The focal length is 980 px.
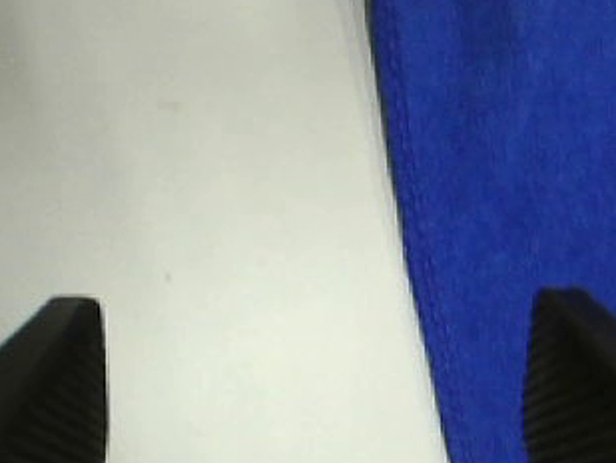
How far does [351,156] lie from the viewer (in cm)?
19.4

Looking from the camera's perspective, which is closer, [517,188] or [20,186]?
[20,186]

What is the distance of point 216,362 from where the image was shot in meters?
0.197

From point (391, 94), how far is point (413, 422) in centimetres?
7.3

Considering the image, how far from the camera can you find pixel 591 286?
226 millimetres

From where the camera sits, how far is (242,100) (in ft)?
0.598

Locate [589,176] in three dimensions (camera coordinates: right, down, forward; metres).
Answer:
(0.062, -0.012, 0.216)

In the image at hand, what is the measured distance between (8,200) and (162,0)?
0.044 metres

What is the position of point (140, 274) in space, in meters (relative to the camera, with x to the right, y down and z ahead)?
(-0.031, 0.008, 0.186)

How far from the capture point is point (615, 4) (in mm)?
205

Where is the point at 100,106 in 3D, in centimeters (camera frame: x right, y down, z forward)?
(-3.7, -2.2, 17.3)

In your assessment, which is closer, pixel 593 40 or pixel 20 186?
pixel 20 186

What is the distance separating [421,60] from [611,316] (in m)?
0.091

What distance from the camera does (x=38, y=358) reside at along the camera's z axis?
0.101 metres

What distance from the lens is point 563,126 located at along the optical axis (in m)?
0.210

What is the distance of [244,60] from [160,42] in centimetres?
1.6

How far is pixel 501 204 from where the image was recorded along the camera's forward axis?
8.26 inches

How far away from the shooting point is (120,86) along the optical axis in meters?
0.173

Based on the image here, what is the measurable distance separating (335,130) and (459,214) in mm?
34
